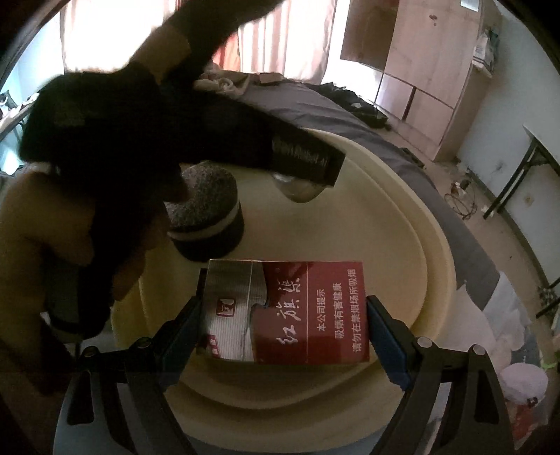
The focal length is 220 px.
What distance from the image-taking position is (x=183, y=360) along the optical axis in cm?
7.4

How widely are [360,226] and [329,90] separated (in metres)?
1.806

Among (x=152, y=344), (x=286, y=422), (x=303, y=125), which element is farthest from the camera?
(x=303, y=125)

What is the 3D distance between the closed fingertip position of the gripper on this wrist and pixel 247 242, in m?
0.066

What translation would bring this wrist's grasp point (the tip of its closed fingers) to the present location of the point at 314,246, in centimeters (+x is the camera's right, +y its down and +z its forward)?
(2.5, -3.1, 5.1)

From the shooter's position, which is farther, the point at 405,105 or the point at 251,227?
the point at 405,105

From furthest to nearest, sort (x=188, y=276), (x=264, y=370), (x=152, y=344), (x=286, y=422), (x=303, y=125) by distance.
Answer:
1. (x=303, y=125)
2. (x=188, y=276)
3. (x=264, y=370)
4. (x=286, y=422)
5. (x=152, y=344)

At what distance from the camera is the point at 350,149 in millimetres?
209

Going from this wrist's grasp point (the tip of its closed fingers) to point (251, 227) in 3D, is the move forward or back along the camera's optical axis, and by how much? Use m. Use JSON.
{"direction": "forward", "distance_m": 0.057}

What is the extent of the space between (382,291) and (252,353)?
11.4 centimetres

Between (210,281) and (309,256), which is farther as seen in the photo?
(309,256)

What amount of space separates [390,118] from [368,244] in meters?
1.817

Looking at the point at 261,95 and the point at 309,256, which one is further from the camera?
the point at 261,95

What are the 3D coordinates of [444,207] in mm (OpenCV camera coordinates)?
(204, -41, 214)

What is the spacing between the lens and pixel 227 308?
0.102 metres

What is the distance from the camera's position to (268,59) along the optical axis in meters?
1.328

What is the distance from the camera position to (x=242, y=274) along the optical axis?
110 mm

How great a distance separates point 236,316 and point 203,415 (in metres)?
0.067

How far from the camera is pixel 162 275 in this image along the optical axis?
0.147 meters

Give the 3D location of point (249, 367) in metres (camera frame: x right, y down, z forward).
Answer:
(-0.021, 0.079, 0.116)

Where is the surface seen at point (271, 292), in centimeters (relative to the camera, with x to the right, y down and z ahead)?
(-0.6, 2.6, 10.5)

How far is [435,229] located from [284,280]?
144 mm

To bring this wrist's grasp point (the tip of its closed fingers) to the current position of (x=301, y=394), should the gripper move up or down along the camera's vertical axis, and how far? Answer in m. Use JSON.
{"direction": "down", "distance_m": 0.055}

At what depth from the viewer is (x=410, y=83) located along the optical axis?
1.094 metres

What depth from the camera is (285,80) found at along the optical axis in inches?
15.96

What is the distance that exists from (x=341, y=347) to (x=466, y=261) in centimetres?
19.0

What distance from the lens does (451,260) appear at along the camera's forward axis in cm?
14.0
